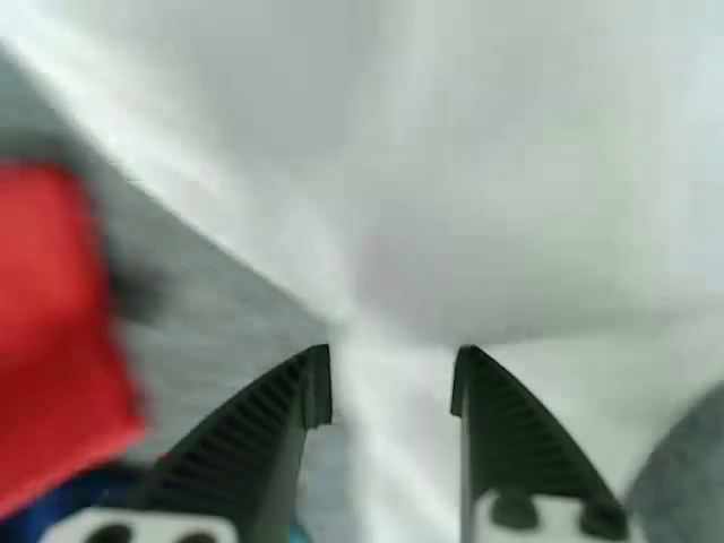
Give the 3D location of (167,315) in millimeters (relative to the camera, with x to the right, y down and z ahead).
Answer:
(-56, 12, 149)

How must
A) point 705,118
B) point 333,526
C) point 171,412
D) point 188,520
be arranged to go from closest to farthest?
point 188,520 → point 705,118 → point 171,412 → point 333,526

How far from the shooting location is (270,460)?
92mm

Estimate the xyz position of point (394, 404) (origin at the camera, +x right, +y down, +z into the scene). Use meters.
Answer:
(0.011, 0.042, 0.164)

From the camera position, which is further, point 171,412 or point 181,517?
point 171,412

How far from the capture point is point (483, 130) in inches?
5.07

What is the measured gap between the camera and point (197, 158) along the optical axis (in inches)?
5.13

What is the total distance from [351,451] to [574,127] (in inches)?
4.73

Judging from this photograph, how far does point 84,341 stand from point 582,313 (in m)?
0.14

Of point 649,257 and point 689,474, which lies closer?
point 649,257

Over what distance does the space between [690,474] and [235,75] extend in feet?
0.64

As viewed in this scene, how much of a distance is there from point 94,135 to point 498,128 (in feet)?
0.33

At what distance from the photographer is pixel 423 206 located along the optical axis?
0.14m

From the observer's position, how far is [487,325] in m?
0.15

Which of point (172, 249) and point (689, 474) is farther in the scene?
point (689, 474)

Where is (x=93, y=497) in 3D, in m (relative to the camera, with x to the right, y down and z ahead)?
(-0.083, 0.070, 0.159)

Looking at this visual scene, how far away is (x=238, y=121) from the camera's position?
0.416 ft

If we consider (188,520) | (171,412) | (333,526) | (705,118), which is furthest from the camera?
(333,526)

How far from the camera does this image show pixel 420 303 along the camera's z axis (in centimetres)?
15.0

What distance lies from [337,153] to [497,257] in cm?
5.3

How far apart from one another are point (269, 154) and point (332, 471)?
108 mm

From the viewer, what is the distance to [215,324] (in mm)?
151

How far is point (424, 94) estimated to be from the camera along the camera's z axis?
0.409 ft
